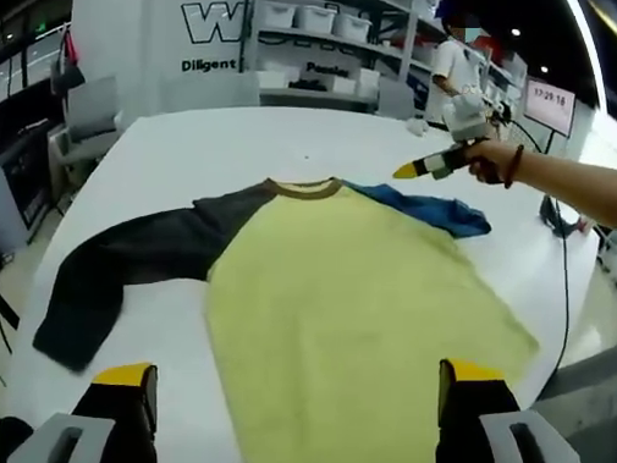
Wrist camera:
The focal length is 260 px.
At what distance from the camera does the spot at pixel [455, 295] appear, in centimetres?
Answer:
28.6 centimetres
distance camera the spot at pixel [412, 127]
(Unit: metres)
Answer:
1.059 metres
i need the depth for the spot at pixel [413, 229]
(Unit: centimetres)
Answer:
38.1 centimetres
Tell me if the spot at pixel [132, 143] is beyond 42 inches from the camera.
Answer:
no
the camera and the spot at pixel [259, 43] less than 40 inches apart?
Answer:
no
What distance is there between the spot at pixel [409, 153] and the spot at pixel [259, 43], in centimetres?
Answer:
226.7 centimetres
